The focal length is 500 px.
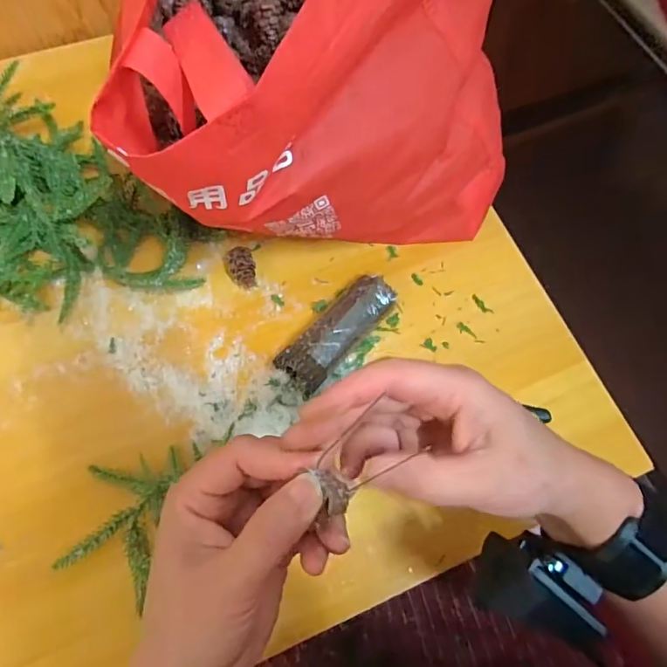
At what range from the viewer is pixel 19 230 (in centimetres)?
40.1

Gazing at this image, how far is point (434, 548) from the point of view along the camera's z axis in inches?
13.78

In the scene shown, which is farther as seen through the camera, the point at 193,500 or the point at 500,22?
the point at 500,22

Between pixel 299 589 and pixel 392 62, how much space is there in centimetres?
35.6

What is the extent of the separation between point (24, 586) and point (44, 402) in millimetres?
127

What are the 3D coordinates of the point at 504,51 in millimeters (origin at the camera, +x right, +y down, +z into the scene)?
(237, -391, 694)

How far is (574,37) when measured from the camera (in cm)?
60.4

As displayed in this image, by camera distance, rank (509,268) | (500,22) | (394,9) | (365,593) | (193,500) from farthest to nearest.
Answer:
(500,22) → (509,268) → (365,593) → (394,9) → (193,500)

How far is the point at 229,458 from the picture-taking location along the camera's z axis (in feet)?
0.690

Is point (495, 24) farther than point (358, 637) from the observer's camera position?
Yes

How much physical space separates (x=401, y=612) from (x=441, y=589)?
0.037 meters

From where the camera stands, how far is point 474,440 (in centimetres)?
21.9

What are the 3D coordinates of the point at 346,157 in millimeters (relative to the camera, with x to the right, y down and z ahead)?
(8, -117, 333)

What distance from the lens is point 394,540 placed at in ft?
1.159

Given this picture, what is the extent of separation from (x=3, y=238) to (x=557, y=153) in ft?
2.195

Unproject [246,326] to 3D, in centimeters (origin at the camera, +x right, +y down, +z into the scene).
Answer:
(-7.2, -0.5, 41.3)

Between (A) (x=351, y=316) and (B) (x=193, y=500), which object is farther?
(A) (x=351, y=316)

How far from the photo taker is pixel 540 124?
2.272 feet

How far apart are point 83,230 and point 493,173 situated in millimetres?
357

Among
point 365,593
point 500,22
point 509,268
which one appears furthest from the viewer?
point 500,22

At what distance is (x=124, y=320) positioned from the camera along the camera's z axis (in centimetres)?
41.0

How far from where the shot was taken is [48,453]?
1.211 feet

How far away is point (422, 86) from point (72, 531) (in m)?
0.392
